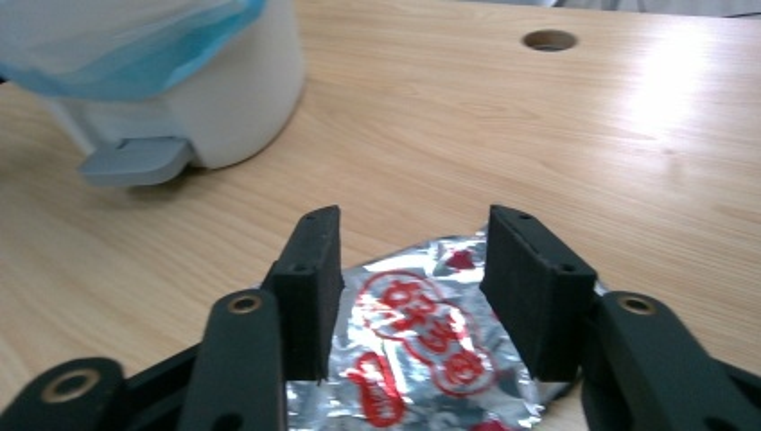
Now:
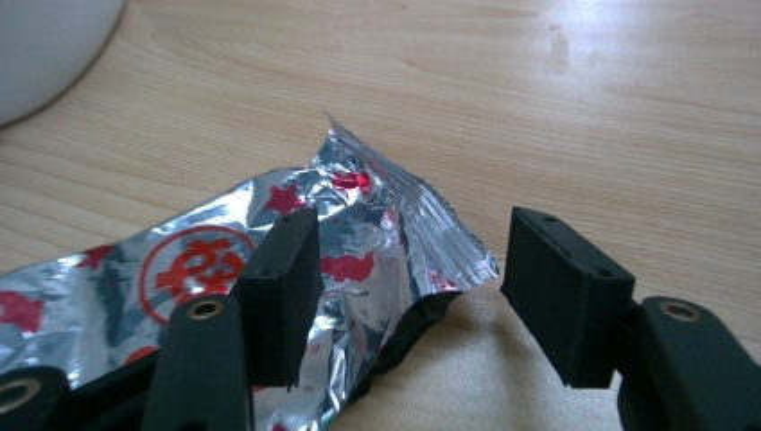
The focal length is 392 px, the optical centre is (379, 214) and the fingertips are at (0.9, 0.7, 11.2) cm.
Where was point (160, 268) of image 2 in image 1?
[373, 297]
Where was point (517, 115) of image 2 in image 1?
[642, 221]
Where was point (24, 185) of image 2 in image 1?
[243, 216]
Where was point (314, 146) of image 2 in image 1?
[472, 221]
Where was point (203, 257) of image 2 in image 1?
[404, 294]
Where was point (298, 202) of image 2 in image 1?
[470, 264]
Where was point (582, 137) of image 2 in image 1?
[701, 247]
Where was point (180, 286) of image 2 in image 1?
[390, 312]
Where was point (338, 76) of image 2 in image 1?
[486, 167]
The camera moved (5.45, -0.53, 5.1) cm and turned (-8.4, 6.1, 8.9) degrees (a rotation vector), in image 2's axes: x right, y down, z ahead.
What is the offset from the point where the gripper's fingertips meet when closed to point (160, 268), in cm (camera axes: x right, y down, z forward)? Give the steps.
In image 1: (373, 297)
Lens distortion: small
Without the rotation = (373, 297) rotated by (8.4, -6.1, -8.9) degrees = (340, 242)
Parallax in x = 340 - 160 = 180 px
Pixels from centre = 340 - 379 = -39 px
Depth = (focal length * move right - pixels from centre * move ahead) / parallax = (392 * 5.45 - (-39) * 5.1) / 180 = (2136.4 - (-198.9)) / 180 = 2335.3 / 180 = 13.0 cm
Right of the camera = (x - centre x) * depth / focal length = (160 - 379) * 13.0 / 392 = -7.3 cm
Down from the camera = (y - centre y) * depth / focal length = (268 - 214) * 13.0 / 392 = 1.8 cm
Offset = (right, down, depth) - fingertips = (-7.3, 1.8, 13.0) - (0.9, 0.7, 11.2) = (-8.2, 1.1, 1.8) cm
Would the fingertips close on that exact spot? no
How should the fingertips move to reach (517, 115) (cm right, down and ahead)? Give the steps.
In image 1: (642, 221)
Lens distortion: small
Without the rotation = (642, 221) rotated by (8.4, -6.1, -8.9) degrees = (583, 129)
Parallax in x = 583 - 517 = 66 px
Pixels from centre = 583 - 379 = 204 px
Depth = (focal length * move right - pixels from centre * move ahead) / parallax = (392 * 5.45 - 204 * 5.1) / 66 = (2136.4 - 1040.4) / 66 = 1096 / 66 = 16.6 cm
Right of the camera = (x - centre x) * depth / focal length = (517 - 379) * 16.6 / 392 = 5.8 cm
Down from the camera = (y - centre y) * depth / focal length = (115 - 214) * 16.6 / 392 = -4.2 cm
Offset = (right, down, depth) - fingertips = (5.8, -4.2, 16.6) - (0.9, 0.7, 11.2) = (4.9, -4.9, 5.4) cm
Would the fingertips close on that exact spot? no
